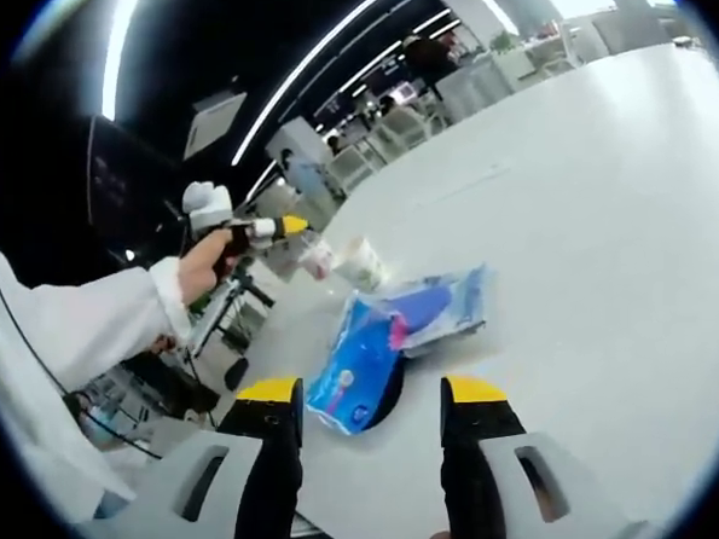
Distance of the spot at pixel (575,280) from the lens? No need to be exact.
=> 18 cm.
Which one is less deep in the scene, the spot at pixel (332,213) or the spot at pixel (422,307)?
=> The spot at pixel (422,307).
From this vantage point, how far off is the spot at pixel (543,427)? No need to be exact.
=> 12 cm.
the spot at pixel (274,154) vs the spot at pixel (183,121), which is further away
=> The spot at pixel (274,154).
